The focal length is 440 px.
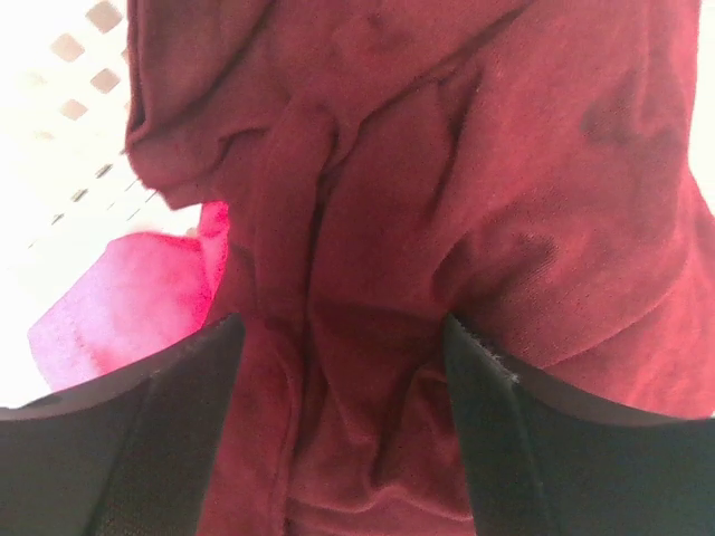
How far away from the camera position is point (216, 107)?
13.1 centimetres

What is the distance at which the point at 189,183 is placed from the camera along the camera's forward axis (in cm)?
14.5

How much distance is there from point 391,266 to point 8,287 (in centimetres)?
14.2

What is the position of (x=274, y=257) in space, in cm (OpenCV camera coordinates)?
(-2.5, -0.5, 13.5)

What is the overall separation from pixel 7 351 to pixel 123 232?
0.068 metres

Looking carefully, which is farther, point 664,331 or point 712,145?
point 712,145

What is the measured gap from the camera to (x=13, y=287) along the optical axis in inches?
6.29

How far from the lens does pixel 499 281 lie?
0.123 m

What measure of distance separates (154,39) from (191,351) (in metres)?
0.085

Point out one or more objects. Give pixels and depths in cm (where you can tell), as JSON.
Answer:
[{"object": "pink shirt", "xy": [124, 303], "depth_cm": 16.3}, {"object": "dark red shirt", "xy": [469, 168], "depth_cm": 11.7}, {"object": "white basket", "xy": [78, 67]}]

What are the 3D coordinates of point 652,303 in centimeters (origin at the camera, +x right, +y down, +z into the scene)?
(8.7, 0.9, 12.8)

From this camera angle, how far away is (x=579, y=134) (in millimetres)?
122

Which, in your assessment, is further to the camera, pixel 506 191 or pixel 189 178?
pixel 189 178

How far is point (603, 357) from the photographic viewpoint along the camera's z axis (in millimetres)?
134

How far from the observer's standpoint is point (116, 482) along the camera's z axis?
2.49 inches

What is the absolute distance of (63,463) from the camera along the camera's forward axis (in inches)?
2.06

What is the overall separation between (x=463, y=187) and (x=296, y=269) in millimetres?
55

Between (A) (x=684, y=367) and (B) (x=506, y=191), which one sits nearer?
(B) (x=506, y=191)
